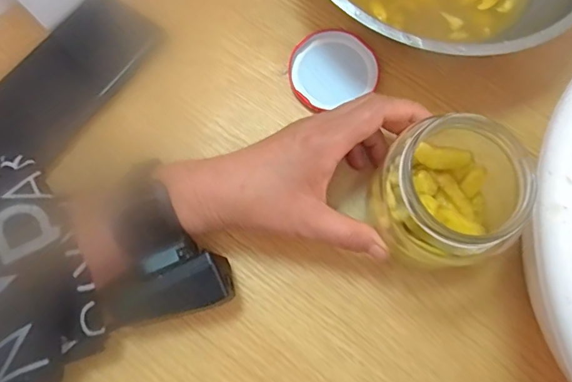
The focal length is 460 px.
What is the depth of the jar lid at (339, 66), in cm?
37.6
